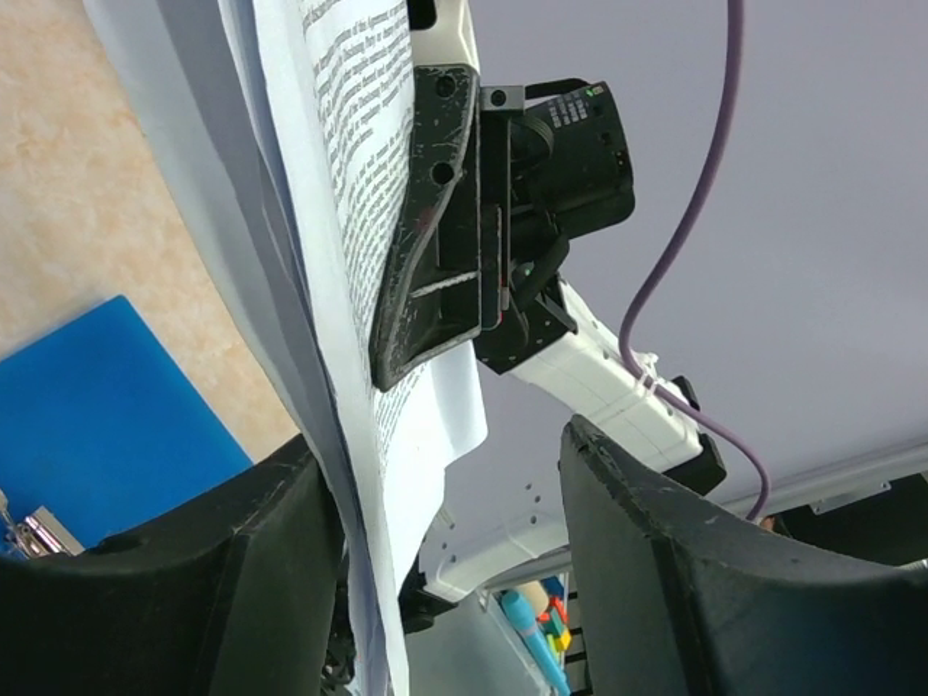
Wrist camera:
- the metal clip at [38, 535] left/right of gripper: left
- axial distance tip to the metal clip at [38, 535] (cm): 10
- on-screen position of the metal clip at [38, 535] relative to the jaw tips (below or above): below
